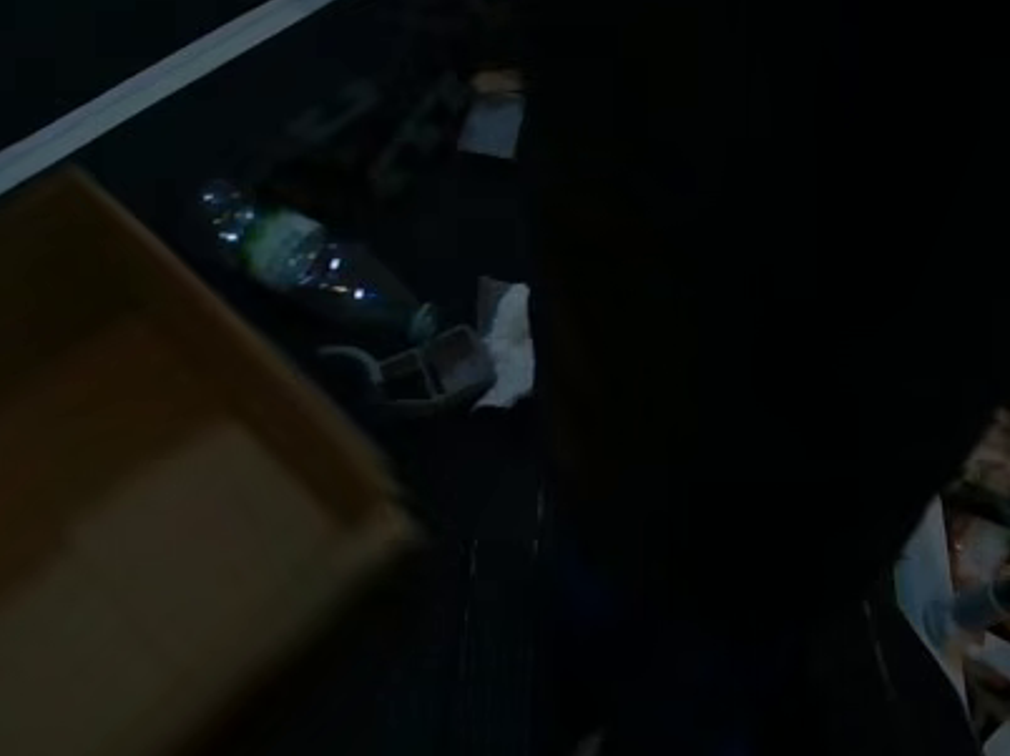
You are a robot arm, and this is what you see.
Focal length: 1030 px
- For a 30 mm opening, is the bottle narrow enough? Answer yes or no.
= no
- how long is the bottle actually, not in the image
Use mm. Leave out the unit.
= 191
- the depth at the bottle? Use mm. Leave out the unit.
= 709
